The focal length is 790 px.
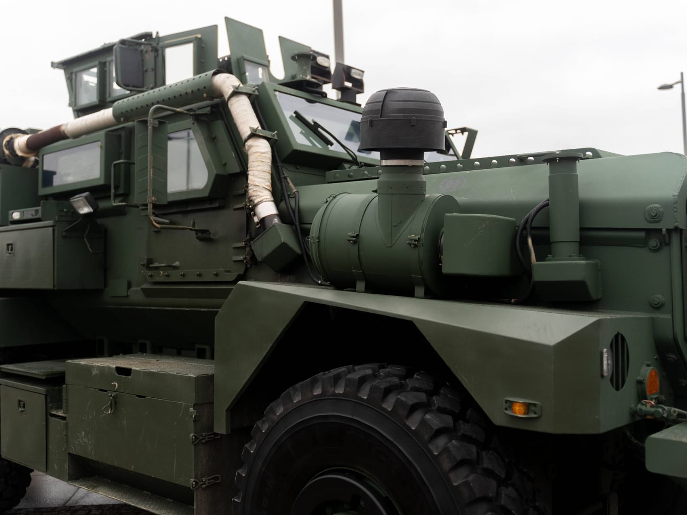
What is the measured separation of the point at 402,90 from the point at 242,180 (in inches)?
58.0

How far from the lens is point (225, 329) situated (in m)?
3.77

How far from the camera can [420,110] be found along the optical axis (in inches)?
132

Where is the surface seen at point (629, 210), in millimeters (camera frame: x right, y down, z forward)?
(1146, -191, 3178)

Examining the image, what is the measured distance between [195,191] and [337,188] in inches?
36.6

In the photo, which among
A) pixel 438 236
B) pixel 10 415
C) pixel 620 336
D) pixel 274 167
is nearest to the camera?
pixel 620 336

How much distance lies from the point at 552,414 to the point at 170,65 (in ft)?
13.5

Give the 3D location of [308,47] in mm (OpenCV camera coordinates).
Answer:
(-275, -1647, 6148)

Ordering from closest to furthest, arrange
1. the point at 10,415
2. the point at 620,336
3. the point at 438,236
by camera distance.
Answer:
the point at 620,336, the point at 438,236, the point at 10,415

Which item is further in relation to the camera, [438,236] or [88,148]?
[88,148]

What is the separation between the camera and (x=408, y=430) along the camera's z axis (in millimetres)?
2982

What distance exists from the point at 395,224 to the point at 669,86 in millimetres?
12526

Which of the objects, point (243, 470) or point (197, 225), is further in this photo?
point (197, 225)

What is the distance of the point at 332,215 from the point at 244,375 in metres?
0.86

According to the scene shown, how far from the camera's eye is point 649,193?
3164mm

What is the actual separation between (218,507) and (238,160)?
1.92m

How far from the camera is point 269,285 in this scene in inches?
145

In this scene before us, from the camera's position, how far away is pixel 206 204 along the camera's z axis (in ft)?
15.5

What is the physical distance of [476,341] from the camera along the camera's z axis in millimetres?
2874

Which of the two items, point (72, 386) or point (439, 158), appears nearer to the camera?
point (72, 386)

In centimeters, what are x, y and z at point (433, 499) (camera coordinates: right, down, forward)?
(33, 88, 287)

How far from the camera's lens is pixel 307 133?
4.81 meters

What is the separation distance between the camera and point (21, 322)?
230 inches
